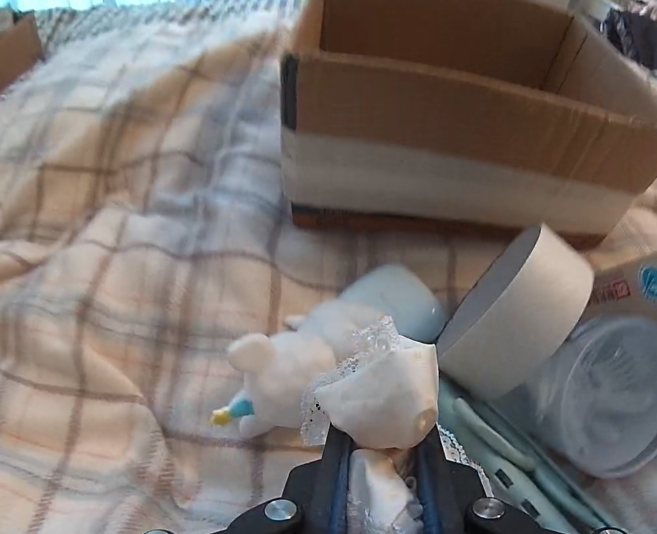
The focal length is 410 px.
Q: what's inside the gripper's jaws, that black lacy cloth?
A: the lacy cloth in the jaws is white, not black.
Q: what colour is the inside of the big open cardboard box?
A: the inside of the box is brown.
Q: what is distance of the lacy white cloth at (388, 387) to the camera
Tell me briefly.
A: Roughly 0.096m.
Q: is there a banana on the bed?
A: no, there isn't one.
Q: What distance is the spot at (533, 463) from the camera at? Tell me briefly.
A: 0.114m.
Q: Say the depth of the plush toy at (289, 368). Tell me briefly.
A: 0.147m from the camera.
